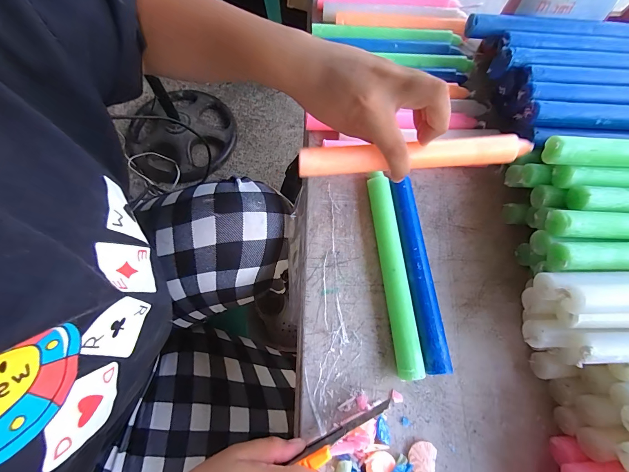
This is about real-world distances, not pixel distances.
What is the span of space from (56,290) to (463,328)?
0.33 m

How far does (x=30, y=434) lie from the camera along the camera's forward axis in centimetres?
18.2

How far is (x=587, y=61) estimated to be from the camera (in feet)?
1.03

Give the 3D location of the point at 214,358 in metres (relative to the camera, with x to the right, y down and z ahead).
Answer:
(-0.152, 0.187, 0.458)

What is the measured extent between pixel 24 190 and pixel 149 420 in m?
0.34

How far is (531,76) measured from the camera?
1.000 ft

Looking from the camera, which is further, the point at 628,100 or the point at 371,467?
the point at 628,100

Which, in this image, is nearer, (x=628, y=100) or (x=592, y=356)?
(x=592, y=356)

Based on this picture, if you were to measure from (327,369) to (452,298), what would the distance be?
0.469 feet

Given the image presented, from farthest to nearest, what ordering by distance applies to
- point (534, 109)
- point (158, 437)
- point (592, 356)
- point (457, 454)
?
point (158, 437)
point (534, 109)
point (457, 454)
point (592, 356)

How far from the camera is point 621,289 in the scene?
0.22 m

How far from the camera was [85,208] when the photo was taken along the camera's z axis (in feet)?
0.74

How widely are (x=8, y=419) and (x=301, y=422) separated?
19.6 cm

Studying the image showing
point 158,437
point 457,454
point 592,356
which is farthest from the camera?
point 158,437

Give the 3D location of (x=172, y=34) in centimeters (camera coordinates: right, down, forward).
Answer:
(-13.6, -19.3, 28.7)

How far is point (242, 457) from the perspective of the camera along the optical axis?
22.5cm

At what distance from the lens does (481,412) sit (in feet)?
0.88

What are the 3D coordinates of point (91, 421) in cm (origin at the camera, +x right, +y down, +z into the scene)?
(-16.8, 14.0, 22.6)

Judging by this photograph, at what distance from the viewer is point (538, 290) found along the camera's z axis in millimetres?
247

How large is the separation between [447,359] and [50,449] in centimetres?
29.6

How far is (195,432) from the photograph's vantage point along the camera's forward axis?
400 mm

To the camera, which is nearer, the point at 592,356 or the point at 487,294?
the point at 592,356

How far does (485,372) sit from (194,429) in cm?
36.7
